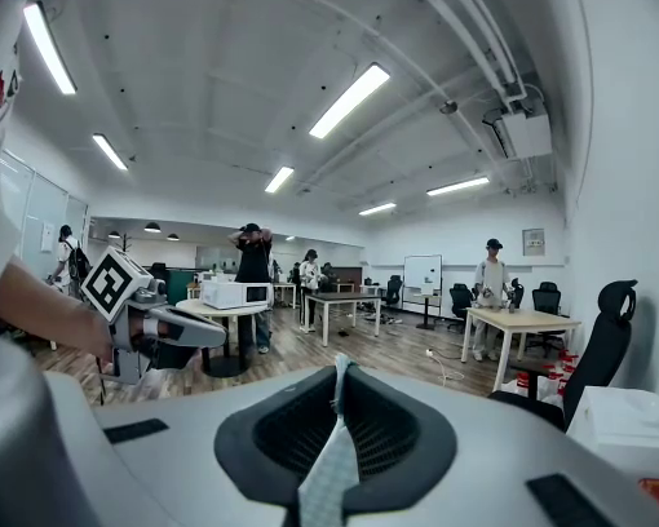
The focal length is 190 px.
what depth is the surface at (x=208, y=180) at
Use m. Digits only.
4.582

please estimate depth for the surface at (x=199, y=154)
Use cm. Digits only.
391.2

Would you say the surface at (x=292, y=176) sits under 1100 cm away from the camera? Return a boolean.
True

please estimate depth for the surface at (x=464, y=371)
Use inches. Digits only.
76.4

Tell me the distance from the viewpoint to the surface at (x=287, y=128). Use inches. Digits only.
126.5

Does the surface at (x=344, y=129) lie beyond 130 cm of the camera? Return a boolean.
True

